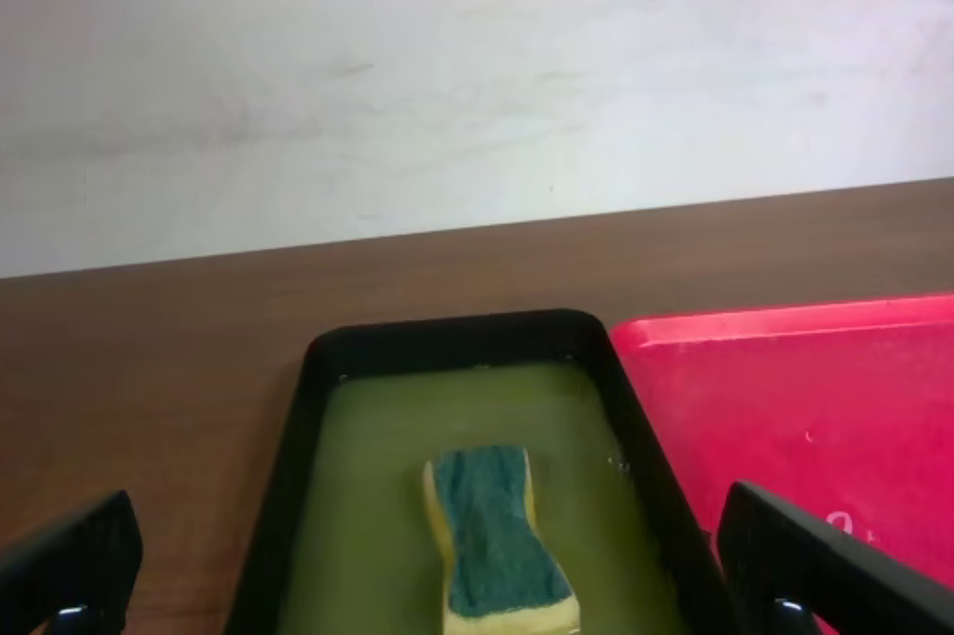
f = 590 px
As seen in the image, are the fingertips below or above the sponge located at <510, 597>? Above.
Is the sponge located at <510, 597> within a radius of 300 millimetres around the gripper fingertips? Yes.
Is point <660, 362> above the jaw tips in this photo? Yes.
